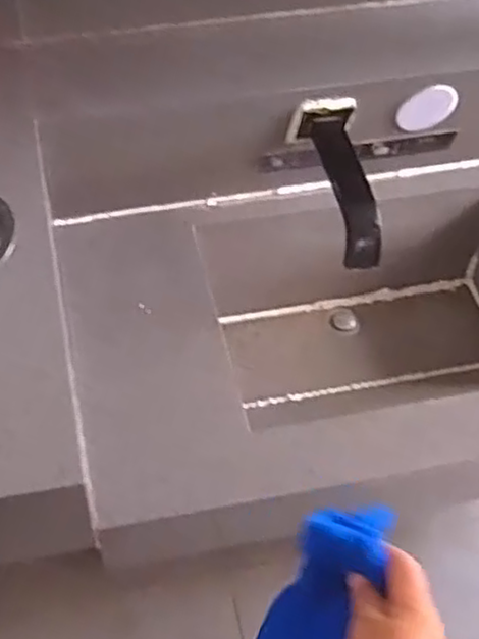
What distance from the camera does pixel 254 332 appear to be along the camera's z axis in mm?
1124

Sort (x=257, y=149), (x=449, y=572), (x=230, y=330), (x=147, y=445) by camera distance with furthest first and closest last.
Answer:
(x=449, y=572)
(x=230, y=330)
(x=257, y=149)
(x=147, y=445)

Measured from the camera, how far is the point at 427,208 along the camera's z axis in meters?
1.097

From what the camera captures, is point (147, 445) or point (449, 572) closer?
point (147, 445)

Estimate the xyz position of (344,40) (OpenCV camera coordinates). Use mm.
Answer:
(142, -387, 952)

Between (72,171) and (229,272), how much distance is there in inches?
11.32

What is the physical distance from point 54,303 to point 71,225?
30.7cm

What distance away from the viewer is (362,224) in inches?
33.30

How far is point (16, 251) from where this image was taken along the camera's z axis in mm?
697

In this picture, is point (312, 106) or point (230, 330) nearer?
point (312, 106)

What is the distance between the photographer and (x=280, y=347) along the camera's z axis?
1.128m

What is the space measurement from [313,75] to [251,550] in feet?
2.534

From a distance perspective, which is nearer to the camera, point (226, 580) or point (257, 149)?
point (257, 149)

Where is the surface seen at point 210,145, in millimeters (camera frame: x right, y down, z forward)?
(-45, -257, 992)

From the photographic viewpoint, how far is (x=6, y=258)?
0.693m

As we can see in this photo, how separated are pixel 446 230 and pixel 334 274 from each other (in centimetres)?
18.4

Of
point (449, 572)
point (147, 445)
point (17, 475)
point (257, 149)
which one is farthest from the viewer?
point (449, 572)

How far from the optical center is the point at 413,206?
1093 mm

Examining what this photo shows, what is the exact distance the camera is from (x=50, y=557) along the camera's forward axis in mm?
1230

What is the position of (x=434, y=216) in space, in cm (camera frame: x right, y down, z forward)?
(29.6, -16.3, 110.6)

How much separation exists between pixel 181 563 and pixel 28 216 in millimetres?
752

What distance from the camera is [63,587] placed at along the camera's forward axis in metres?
1.225

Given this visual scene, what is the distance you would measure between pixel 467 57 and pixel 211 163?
1.250 feet
